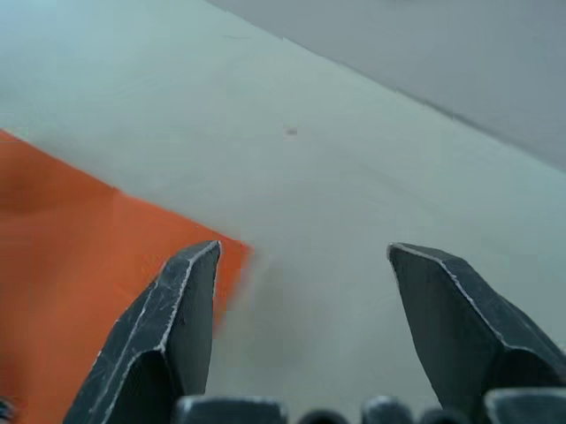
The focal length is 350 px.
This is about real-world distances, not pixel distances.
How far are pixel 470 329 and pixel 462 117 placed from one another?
0.149m

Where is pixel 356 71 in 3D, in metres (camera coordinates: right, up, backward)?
(0.043, 0.081, -0.203)

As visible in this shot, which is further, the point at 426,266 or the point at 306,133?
the point at 306,133

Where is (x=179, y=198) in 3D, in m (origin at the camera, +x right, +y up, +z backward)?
(-0.048, 0.005, -0.159)

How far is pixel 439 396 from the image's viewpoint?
74mm

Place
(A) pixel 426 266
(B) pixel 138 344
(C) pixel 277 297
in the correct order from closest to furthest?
(B) pixel 138 344, (A) pixel 426 266, (C) pixel 277 297

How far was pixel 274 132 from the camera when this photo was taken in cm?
18.0

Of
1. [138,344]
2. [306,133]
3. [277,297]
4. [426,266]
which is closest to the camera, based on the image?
[138,344]

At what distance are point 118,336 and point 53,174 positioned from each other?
13.8 cm

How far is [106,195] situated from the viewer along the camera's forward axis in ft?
0.523

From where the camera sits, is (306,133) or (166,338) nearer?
(166,338)

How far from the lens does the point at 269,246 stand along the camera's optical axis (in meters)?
0.144

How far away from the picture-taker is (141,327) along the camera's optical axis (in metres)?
0.062

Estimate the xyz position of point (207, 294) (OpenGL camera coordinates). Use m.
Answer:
(-0.019, -0.021, -0.085)

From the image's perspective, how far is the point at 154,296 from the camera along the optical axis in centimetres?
6.8

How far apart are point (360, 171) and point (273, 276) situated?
0.066m

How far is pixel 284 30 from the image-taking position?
226mm

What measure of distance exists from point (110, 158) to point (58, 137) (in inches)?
1.43

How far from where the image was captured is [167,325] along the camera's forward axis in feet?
0.202

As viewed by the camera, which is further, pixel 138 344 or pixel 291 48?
pixel 291 48

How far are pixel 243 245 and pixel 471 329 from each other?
9.6 cm

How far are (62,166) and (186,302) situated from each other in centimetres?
13.9

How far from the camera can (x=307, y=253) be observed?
0.141 metres
